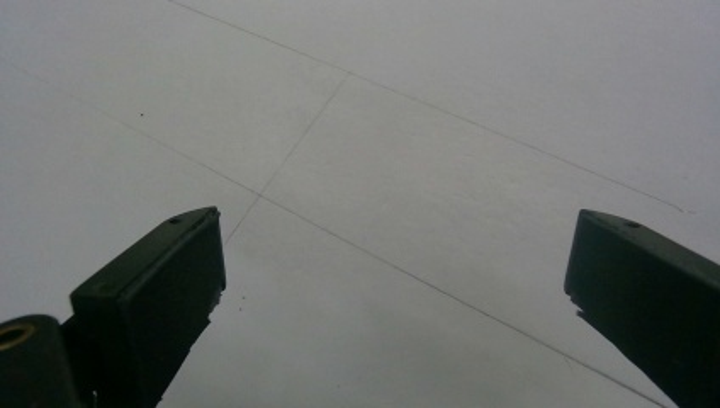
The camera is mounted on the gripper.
which is nearer, the point at 214,73 or the point at 308,226
Tell me briefly.
Answer:
Looks like the point at 308,226.
Which is farther away in this picture, the point at 600,291 or the point at 545,170? Tell me briefly.
Answer:
Looks like the point at 545,170.
I'm checking: the point at 109,60 further than 7in from the camera?
Answer:
Yep.
closer to camera: the point at 367,296 or the point at 267,170? Tell me briefly.
Answer:
The point at 367,296 is nearer.
Estimate the distance that separates the point at 545,170 and the point at 600,291. Tell me briefly.
Answer:
4.8in
Next, the distance between the point at 367,296 and the point at 267,170. Tell me briefly.
Answer:
Approximately 3.3in.
